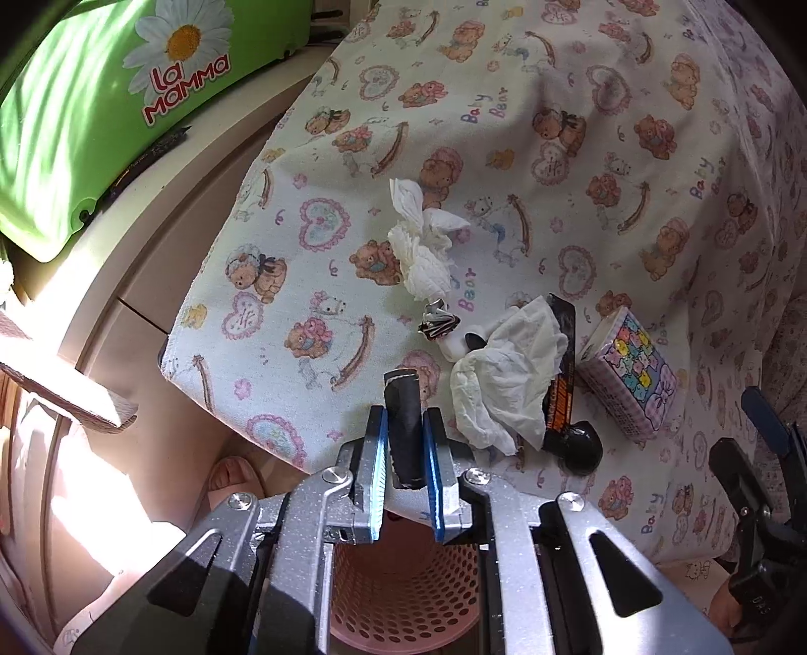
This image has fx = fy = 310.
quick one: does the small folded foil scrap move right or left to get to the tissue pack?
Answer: right
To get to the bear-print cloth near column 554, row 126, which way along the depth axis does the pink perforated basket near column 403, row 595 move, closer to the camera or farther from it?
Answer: closer
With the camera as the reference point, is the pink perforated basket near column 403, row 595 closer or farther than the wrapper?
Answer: farther
